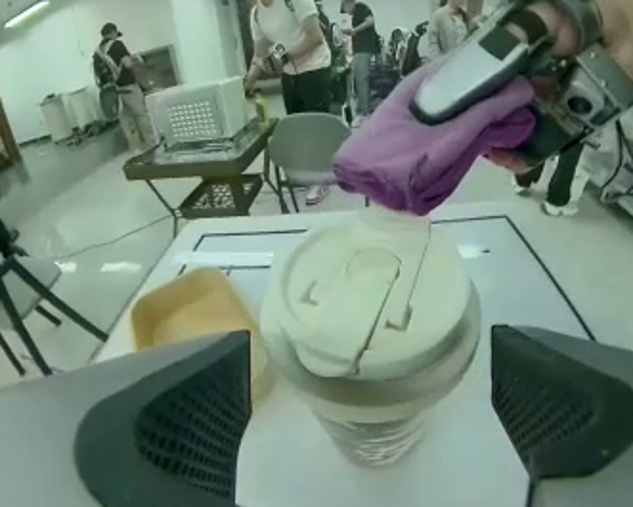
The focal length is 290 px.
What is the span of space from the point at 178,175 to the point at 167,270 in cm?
95.5

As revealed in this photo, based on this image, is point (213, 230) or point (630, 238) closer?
point (213, 230)

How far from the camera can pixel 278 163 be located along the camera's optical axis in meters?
1.353

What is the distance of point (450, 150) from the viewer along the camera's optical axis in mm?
154

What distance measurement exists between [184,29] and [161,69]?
0.720 metres

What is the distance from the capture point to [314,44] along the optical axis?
57.77 inches

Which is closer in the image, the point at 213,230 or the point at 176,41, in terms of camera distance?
the point at 213,230

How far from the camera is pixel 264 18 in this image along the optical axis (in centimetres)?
140.1

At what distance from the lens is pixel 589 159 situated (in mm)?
1509

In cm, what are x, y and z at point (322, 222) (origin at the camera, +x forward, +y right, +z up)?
(49.6, 0.9, 5.2)

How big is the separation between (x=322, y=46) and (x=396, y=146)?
5.842 feet

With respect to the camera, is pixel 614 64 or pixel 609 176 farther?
pixel 609 176

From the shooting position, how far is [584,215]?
4.830 feet

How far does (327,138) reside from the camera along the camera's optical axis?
1.200m

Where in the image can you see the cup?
(366, 337)

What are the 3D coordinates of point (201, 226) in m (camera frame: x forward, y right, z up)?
(0.528, -0.210, 0.044)

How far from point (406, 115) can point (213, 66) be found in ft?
18.576

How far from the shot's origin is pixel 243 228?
0.511m
